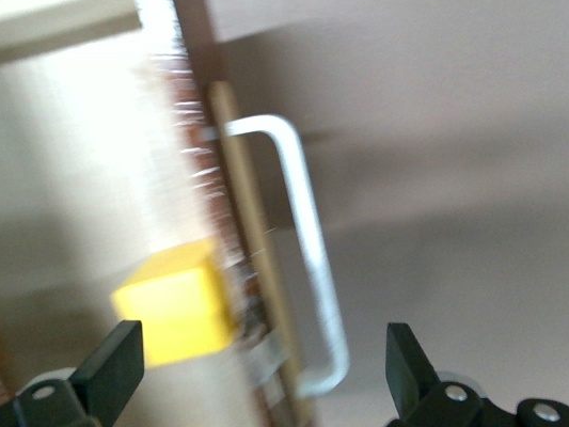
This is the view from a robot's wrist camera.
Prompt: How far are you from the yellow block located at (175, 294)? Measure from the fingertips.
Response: approximately 74 millimeters

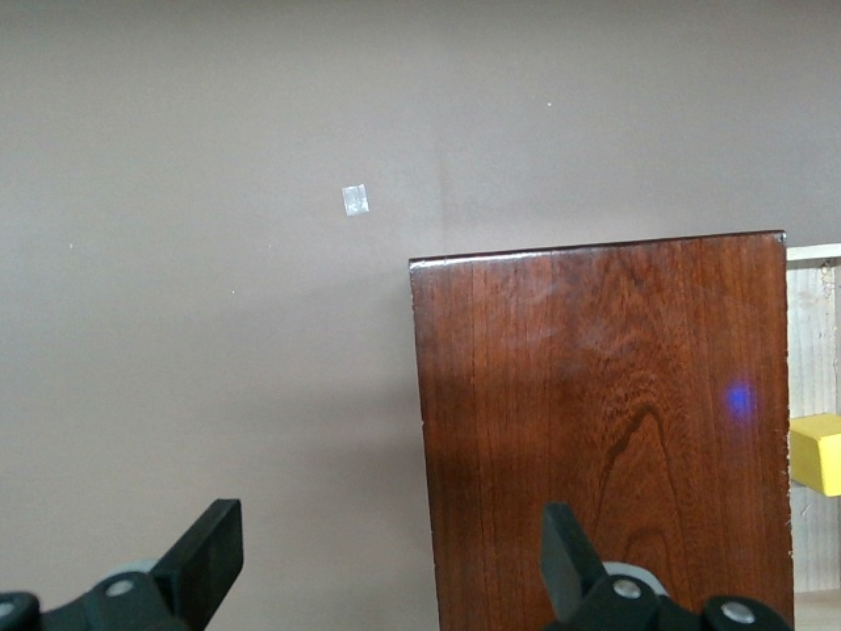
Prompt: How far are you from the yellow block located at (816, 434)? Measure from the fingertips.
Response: approximately 407 millimeters

